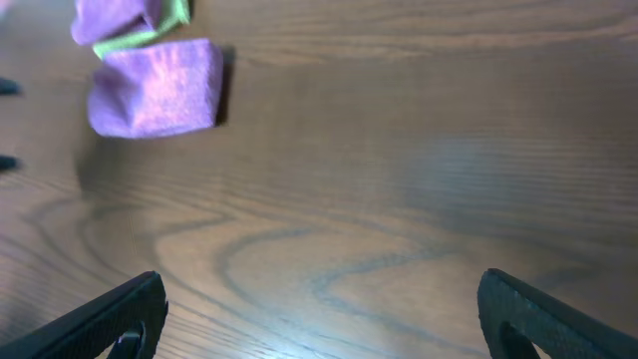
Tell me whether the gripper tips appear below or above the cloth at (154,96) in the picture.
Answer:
In the picture, the gripper tips are below the cloth at (154,96).
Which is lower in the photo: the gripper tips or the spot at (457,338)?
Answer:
In the photo, the spot at (457,338) appears lower than the gripper tips.
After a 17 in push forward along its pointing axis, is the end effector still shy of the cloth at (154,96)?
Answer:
Nope.
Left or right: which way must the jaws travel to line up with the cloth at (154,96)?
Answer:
With the gripper as reference, the cloth at (154,96) sits to the left.
